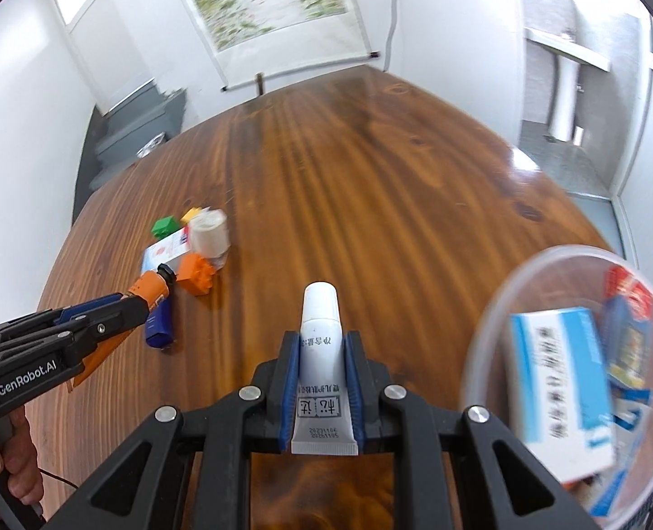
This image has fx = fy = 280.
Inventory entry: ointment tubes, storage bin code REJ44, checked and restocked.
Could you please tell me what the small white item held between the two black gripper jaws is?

It is a small white tube with a cap, printed with dark text.

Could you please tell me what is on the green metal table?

The table is actually brown and wooden, and it holds a group of small colourful items and a clear container with boxes and packets.

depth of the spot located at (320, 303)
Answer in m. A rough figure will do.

0.13 m

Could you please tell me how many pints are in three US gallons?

There are 24 US pints in three US gallons.

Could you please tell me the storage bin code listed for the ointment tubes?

REJ44

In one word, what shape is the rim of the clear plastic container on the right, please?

Round

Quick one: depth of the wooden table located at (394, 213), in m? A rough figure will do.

0.25 m

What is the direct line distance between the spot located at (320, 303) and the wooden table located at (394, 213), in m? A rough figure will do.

0.16 m

